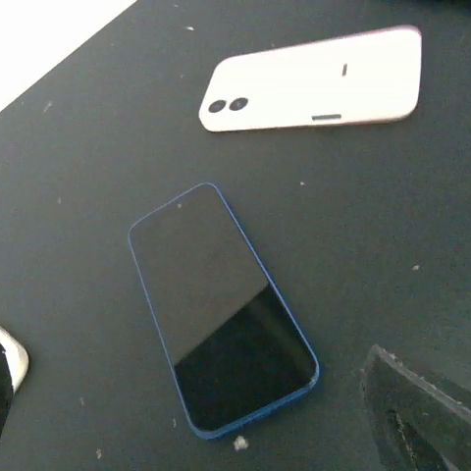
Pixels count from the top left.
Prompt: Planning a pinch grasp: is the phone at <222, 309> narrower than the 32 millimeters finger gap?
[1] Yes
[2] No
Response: [2] No

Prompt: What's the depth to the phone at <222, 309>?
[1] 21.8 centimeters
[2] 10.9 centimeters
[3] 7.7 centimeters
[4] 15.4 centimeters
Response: [1] 21.8 centimeters

